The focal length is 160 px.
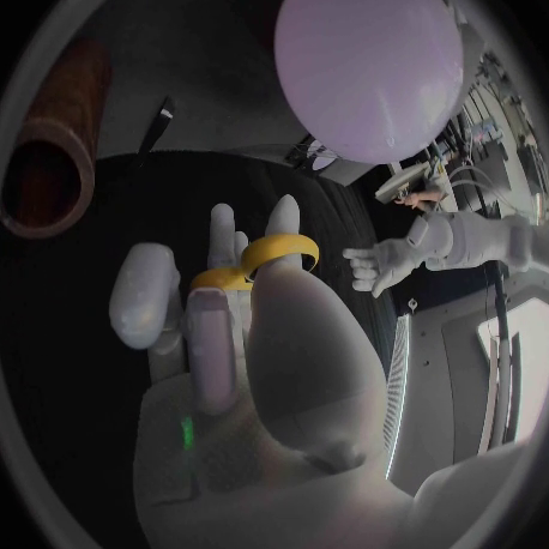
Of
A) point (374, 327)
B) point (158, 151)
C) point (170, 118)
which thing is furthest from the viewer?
point (374, 327)

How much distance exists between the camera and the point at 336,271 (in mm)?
1102

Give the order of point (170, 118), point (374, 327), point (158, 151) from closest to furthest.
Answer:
point (170, 118) < point (158, 151) < point (374, 327)

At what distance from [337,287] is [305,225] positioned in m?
0.411

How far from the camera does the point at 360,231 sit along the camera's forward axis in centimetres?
173.1

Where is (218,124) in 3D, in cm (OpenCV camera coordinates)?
(-7.9, -17.2, 18.4)

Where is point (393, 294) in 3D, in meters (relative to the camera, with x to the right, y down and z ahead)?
(2.249, 0.292, 2.543)

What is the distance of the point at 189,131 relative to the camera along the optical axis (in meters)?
0.168

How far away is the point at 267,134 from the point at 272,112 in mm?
44

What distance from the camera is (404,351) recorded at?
1744 mm

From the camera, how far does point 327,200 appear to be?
1.293m

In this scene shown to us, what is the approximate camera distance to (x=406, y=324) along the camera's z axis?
2210 mm

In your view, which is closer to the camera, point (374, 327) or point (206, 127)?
point (206, 127)

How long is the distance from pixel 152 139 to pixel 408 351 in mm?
2745

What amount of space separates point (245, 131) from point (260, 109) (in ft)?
0.129

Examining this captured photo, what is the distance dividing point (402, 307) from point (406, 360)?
3.833ft

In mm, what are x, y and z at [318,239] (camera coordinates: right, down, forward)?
(288, -187, 1028)

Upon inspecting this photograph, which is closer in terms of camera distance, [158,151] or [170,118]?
[170,118]

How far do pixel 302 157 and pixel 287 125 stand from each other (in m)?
0.115

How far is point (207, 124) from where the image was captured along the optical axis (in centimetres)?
17.5

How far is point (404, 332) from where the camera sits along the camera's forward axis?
81.35 inches

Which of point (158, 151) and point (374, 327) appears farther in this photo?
point (374, 327)

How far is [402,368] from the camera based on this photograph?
1.541 m
